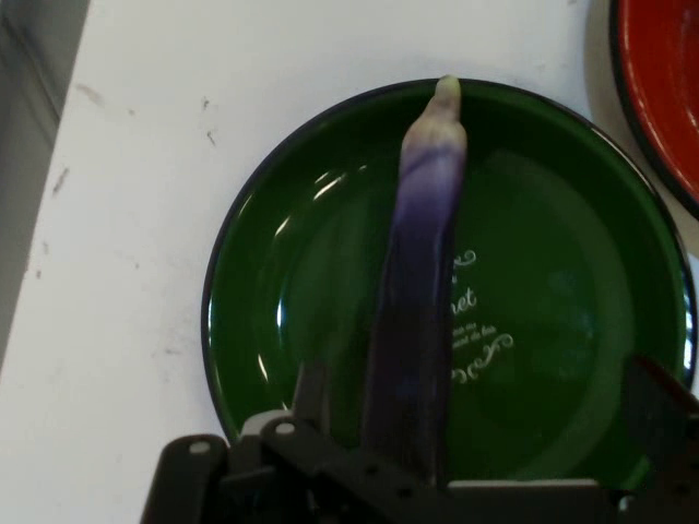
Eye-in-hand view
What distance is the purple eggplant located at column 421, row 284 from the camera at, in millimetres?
294 mm
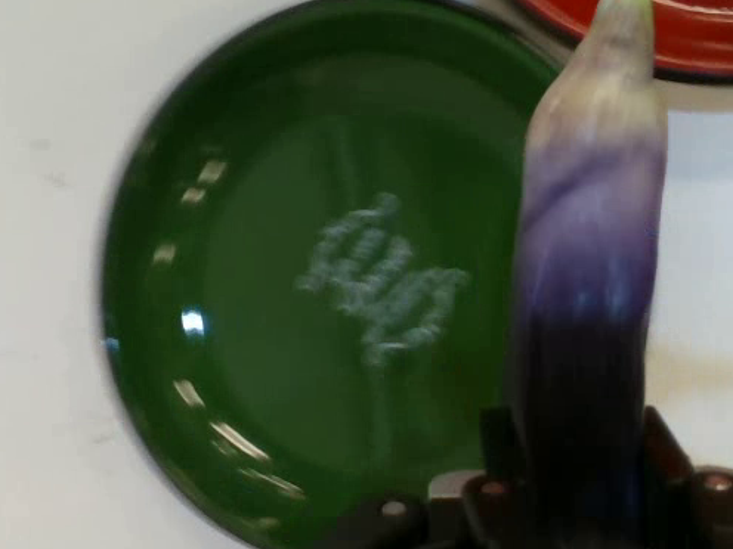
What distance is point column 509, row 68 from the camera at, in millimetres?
334 mm
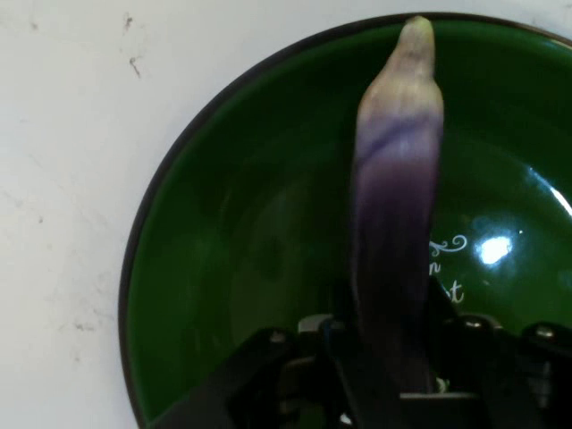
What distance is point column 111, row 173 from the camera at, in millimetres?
247 mm
